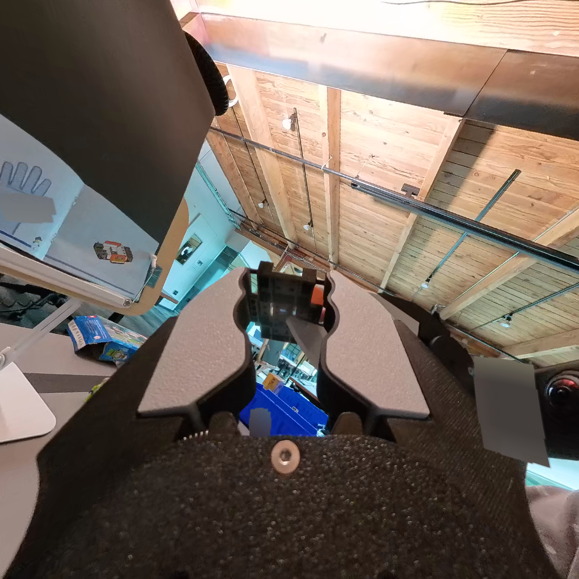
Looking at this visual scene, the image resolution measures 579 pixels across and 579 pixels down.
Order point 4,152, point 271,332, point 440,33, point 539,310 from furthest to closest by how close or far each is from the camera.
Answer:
1. point 539,310
2. point 440,33
3. point 4,152
4. point 271,332

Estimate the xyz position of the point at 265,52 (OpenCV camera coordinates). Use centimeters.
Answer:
(-20.1, -199.0, 203.5)

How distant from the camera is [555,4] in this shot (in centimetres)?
110.1

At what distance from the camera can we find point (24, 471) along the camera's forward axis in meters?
0.245

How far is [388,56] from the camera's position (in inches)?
60.43

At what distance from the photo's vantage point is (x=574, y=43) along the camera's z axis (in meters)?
1.146

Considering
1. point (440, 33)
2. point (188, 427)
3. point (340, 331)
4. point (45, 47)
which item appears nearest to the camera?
point (188, 427)

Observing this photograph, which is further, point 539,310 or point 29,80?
point 539,310

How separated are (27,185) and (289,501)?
0.343 meters

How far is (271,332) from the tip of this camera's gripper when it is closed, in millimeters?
42

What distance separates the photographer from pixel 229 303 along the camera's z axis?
98 millimetres

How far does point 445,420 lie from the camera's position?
0.060 m

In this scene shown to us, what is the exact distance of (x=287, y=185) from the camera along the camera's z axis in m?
4.548

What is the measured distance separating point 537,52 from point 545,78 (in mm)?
188

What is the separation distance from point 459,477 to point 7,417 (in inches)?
17.27

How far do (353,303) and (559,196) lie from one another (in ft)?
10.671

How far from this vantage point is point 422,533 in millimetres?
40

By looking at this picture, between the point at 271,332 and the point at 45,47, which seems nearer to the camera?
the point at 271,332

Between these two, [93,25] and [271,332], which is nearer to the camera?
[271,332]

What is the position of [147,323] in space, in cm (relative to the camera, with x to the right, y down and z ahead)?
(-242.3, 57.2, 413.1)

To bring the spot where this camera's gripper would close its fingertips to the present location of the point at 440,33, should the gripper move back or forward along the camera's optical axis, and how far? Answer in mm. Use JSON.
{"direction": "forward", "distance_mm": 1243}

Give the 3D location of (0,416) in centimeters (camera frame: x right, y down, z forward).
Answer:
(-32.7, 14.3, 27.5)

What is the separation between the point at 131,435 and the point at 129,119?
1.384ft

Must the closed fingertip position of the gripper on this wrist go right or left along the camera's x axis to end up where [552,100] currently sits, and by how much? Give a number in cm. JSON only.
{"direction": "right", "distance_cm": 123.1}

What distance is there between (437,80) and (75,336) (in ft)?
6.709

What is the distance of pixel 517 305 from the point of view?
3552 millimetres

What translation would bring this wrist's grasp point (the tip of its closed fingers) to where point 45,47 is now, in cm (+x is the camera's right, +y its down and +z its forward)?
(-23.7, -22.7, 9.3)
